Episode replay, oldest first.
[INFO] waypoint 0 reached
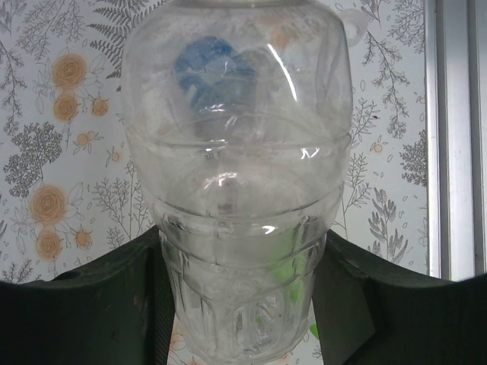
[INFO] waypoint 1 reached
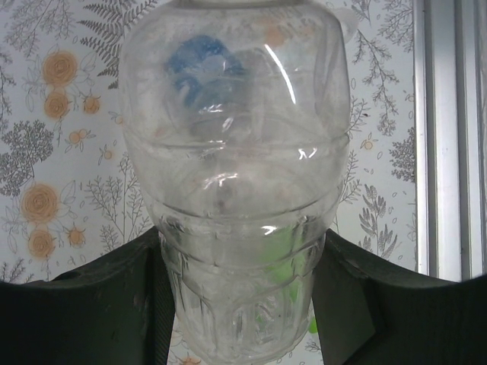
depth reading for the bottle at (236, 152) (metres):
0.300
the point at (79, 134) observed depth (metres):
0.313
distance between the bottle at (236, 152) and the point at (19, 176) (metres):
0.232
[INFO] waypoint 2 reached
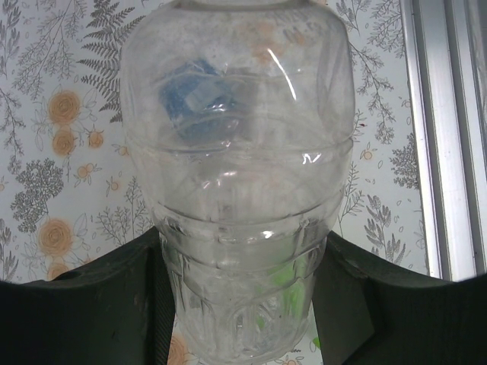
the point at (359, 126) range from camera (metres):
0.293
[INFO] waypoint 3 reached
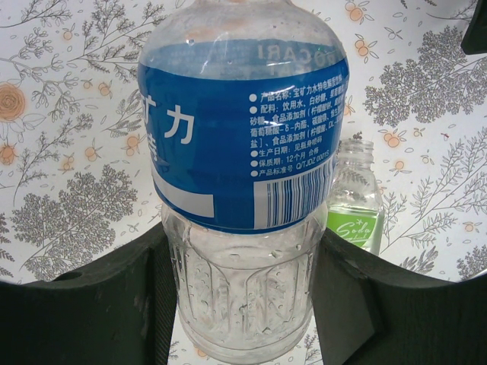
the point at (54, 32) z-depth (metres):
0.310
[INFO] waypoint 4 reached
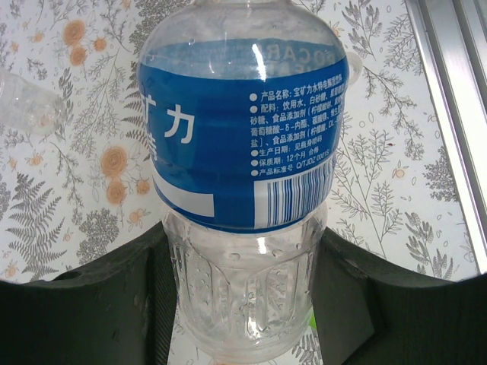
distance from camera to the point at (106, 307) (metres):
0.068
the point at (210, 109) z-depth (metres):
0.069
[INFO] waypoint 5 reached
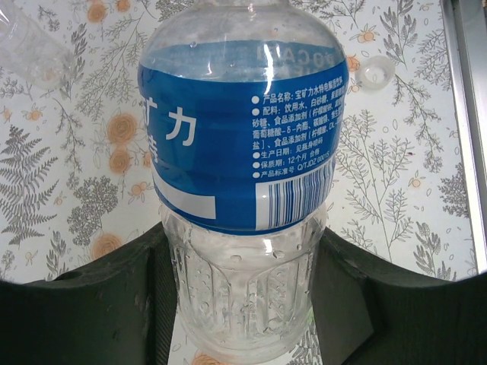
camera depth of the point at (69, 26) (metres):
0.405
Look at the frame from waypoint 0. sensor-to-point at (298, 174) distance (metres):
0.287
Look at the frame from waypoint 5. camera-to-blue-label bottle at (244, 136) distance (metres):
0.072
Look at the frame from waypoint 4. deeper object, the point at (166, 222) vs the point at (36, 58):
point at (36, 58)
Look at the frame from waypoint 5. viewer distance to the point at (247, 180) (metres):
0.078
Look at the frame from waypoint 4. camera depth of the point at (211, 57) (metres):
0.069
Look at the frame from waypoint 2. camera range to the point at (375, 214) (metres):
0.283
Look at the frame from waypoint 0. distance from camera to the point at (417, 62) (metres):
0.290
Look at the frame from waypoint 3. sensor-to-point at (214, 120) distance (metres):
0.071
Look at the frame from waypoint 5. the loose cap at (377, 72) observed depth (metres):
0.322
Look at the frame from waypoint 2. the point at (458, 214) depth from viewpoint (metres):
0.274
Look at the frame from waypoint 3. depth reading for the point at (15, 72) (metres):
0.315
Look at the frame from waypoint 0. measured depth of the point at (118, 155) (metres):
0.310
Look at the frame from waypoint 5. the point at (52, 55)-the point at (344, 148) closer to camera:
point at (344, 148)
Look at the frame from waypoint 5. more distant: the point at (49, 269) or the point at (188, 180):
point at (49, 269)
